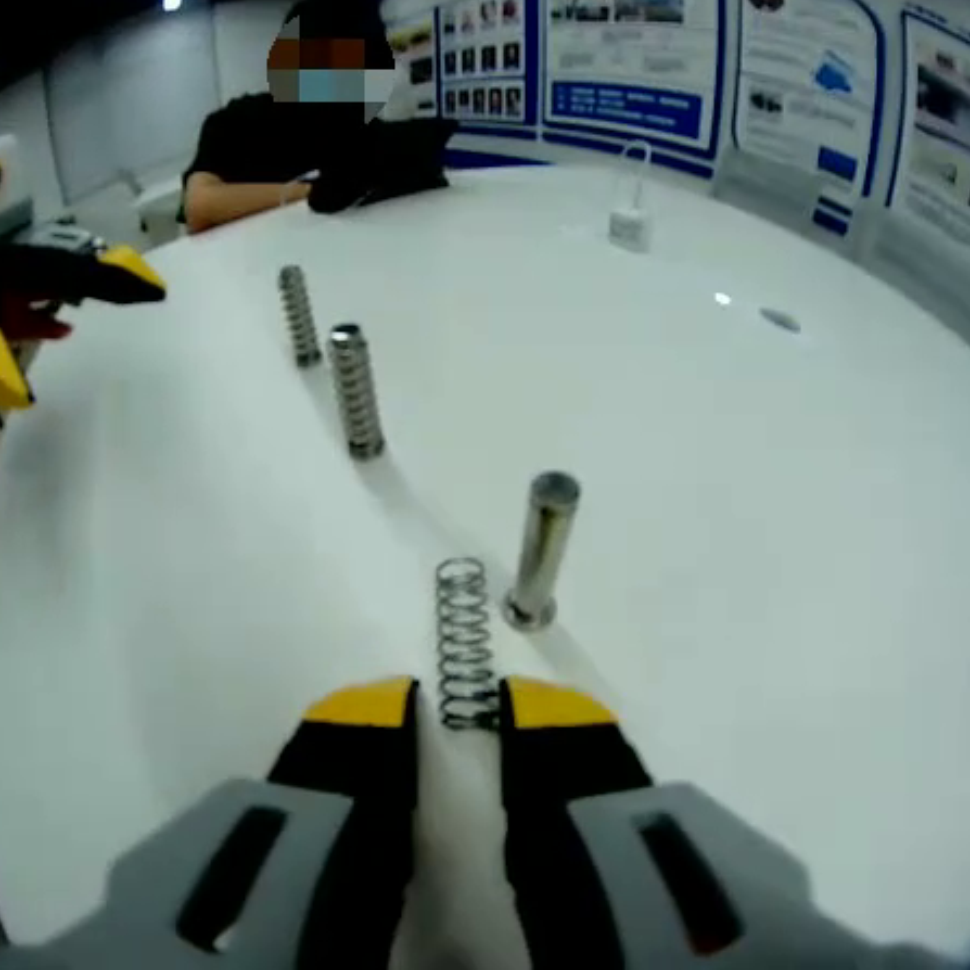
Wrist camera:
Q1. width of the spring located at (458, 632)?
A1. About 1.6 cm across.

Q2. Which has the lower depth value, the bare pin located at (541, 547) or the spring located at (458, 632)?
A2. The bare pin is closer.

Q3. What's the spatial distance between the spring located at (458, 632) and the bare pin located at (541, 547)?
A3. About 4.5 cm.

